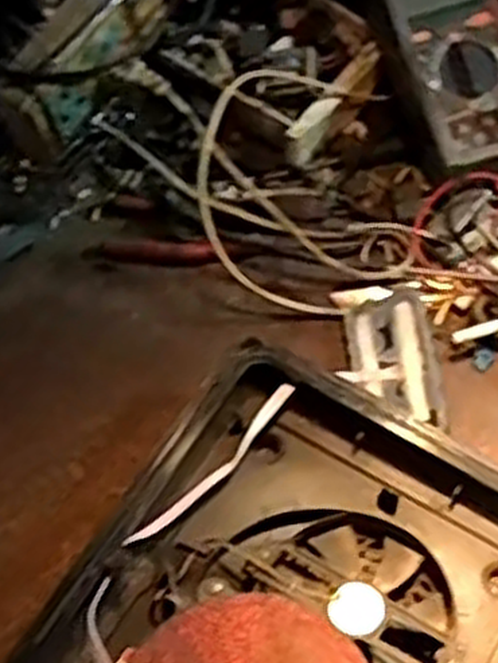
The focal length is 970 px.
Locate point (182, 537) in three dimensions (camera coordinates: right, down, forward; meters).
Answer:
(-0.041, 0.125, 0.578)

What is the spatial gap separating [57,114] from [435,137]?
9.68 inches

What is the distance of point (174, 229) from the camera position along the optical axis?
27.93 inches

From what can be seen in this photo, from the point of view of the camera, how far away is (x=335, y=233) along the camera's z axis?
0.706 metres

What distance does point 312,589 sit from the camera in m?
0.549

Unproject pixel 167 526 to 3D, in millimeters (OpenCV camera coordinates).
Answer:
(-49, 117, 572)

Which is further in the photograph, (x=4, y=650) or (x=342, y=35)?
(x=342, y=35)

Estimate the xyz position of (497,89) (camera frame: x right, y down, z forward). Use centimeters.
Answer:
(17.1, -16.2, 69.1)

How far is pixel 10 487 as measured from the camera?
619mm

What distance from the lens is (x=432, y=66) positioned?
70.1 centimetres

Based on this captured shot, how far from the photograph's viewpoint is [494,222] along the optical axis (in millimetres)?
703

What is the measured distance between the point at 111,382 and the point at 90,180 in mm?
162

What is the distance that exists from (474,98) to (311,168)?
123mm

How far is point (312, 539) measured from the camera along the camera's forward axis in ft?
1.886

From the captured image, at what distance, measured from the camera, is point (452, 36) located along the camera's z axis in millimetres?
709

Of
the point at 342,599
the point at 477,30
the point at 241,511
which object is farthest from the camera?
the point at 477,30

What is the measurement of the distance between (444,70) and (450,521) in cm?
31.6

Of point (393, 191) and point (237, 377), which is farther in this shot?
point (393, 191)

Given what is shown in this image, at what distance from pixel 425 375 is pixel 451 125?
180mm

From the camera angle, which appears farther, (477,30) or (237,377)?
(477,30)

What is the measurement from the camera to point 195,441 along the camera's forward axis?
59.8cm

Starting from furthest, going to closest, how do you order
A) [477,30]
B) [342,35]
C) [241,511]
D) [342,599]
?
1. [342,35]
2. [477,30]
3. [241,511]
4. [342,599]

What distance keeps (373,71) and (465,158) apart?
0.428ft
